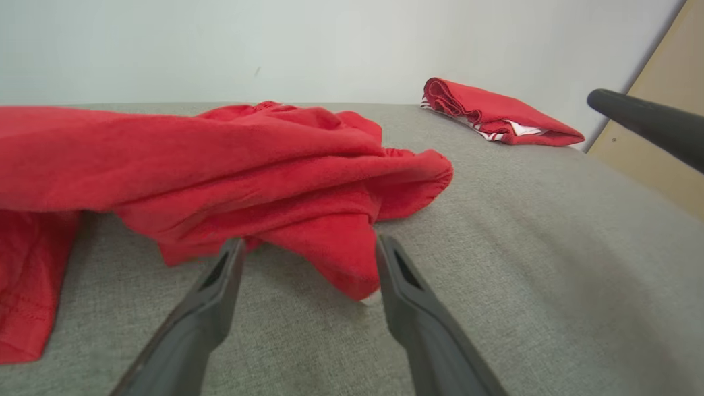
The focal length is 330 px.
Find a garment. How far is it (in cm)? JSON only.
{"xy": [498, 116], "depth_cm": 40.1}
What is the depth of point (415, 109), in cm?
45.6
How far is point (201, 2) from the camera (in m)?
0.441
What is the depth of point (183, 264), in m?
0.166
